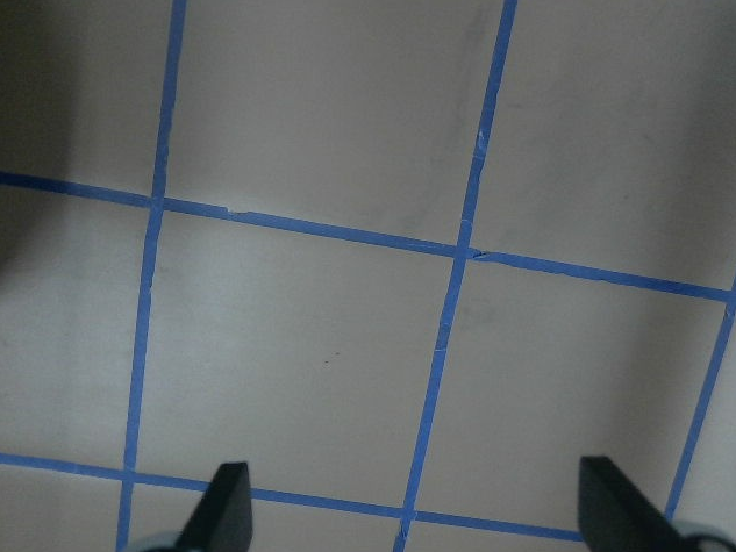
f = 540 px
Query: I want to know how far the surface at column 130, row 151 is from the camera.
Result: 0.428 meters
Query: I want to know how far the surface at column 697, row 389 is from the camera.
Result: 0.481 meters
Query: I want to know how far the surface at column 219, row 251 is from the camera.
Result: 0.446 meters
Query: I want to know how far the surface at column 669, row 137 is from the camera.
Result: 0.438 meters
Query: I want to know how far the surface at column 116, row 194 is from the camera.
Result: 0.434 meters
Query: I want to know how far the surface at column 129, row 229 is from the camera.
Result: 0.440 meters
